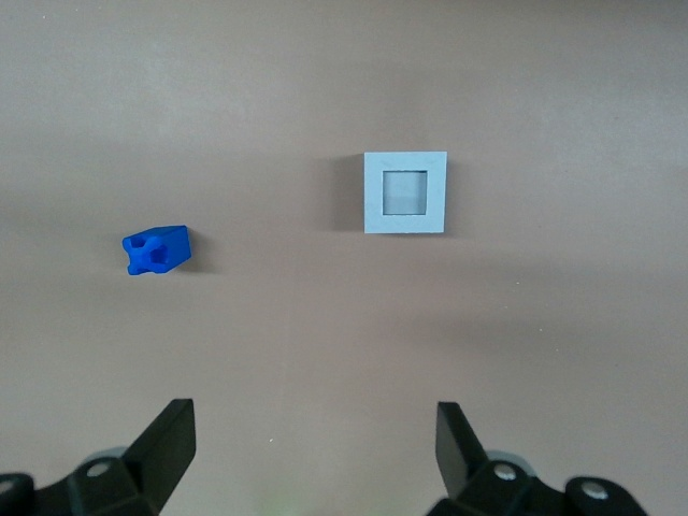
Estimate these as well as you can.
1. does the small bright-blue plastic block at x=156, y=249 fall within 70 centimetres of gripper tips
yes
